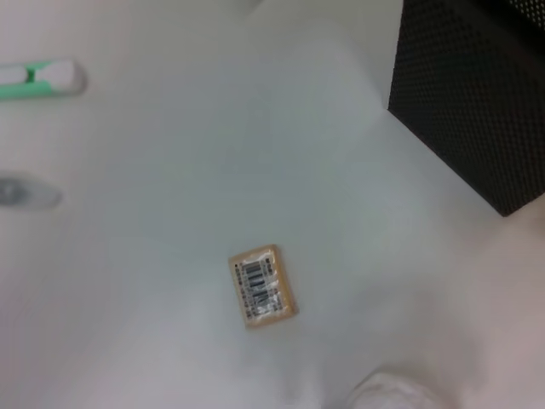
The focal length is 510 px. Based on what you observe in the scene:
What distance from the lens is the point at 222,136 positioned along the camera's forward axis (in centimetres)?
24.5

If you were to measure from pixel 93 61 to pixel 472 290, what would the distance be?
21.0 centimetres

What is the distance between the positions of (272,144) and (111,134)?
0.263 feet

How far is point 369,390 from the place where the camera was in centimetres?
21.4

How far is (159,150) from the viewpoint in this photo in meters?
0.25

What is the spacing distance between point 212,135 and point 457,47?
13.0 centimetres

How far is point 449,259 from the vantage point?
219mm

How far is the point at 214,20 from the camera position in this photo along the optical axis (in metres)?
0.26

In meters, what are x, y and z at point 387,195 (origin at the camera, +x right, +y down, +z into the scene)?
(0.048, -0.004, 0.228)

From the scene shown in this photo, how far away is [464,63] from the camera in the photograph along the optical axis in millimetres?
149

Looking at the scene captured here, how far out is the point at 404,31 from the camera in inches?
6.50

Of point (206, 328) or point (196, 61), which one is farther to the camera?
point (196, 61)

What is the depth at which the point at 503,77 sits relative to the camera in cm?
13.8

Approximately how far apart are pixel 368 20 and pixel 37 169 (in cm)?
17.5

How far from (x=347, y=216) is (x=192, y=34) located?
120mm

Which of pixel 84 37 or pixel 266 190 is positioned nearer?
pixel 266 190

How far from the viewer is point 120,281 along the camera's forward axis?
238 millimetres

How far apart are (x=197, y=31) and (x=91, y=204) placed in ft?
0.33

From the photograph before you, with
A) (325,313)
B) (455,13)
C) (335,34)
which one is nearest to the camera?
(455,13)

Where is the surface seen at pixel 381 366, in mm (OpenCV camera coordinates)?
(43, 67, 215)

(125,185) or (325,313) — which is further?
(125,185)

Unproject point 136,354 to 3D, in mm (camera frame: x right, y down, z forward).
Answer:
(-63, 66, 230)

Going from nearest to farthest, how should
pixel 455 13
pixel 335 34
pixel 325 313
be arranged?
pixel 455 13 < pixel 325 313 < pixel 335 34
